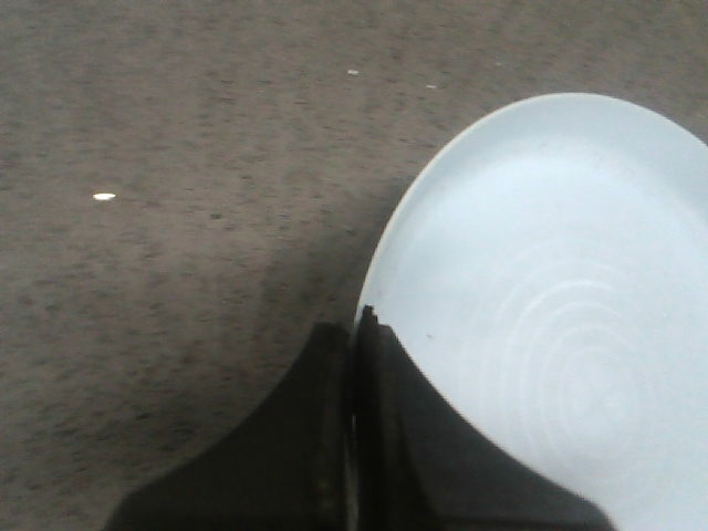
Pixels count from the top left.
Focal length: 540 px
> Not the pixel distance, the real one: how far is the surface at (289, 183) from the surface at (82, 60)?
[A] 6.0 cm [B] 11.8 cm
[B] 11.8 cm
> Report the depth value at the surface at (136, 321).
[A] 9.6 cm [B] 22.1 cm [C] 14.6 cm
[B] 22.1 cm
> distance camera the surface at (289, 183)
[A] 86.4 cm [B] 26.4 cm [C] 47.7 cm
[B] 26.4 cm
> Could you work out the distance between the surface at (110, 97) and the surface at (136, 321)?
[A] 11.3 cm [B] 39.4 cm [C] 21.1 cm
[A] 11.3 cm
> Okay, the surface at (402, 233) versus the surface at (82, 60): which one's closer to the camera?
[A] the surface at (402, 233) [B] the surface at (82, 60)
[A] the surface at (402, 233)
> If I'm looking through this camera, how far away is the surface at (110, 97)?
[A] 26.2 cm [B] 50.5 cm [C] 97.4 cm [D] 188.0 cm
[A] 26.2 cm
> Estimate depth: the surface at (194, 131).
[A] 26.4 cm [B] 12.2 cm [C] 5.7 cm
[A] 26.4 cm
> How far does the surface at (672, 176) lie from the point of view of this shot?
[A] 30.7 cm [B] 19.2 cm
[B] 19.2 cm
